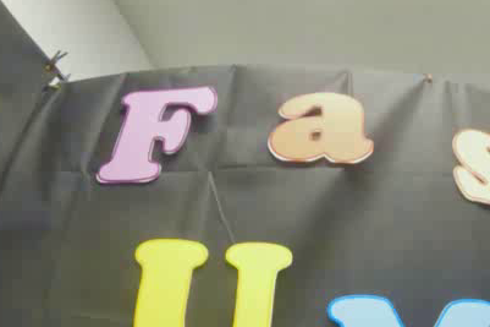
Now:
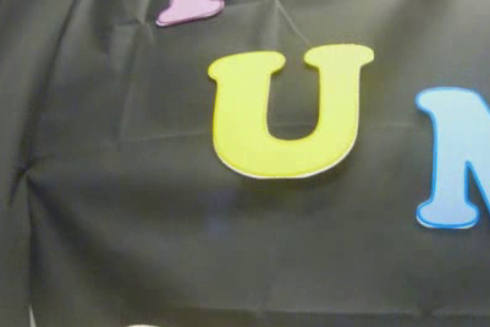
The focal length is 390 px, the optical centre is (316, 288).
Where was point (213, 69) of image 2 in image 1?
[140, 251]
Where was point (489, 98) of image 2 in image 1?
[399, 304]
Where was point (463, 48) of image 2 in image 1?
[383, 242]
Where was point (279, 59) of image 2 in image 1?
[202, 252]
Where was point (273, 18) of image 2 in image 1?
[203, 197]
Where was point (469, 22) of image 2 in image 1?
[393, 210]
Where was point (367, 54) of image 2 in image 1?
[285, 257]
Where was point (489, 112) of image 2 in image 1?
[398, 320]
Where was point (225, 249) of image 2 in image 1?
out of view
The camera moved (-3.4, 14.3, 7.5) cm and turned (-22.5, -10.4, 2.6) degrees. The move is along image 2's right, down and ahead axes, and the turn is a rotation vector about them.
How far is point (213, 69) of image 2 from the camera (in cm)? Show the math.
Match in image 1: (140, 251)
Lens distortion: too large to triangulate
Depth ≈ 70.4 cm
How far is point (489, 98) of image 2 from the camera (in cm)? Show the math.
Match in image 1: (399, 304)
Lens distortion: too large to triangulate
Depth ≈ 62.6 cm
